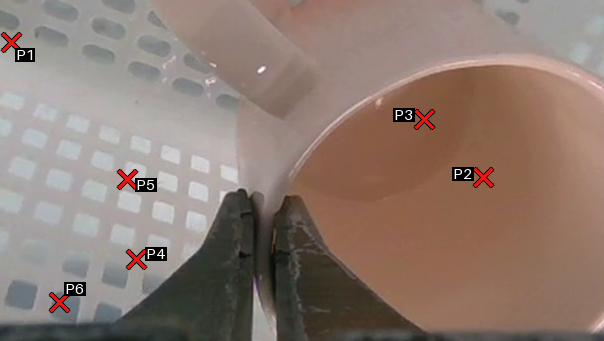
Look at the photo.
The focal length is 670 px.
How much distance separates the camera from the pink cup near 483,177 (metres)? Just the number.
0.195
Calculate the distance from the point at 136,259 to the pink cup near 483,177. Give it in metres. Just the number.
0.101
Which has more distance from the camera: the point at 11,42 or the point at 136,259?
point at 11,42
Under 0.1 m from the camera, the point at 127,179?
No.
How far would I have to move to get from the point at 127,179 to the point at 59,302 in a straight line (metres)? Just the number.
0.053
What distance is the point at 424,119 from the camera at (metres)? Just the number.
0.198
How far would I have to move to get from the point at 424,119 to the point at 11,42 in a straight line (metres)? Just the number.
0.133
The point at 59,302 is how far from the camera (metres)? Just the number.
0.157
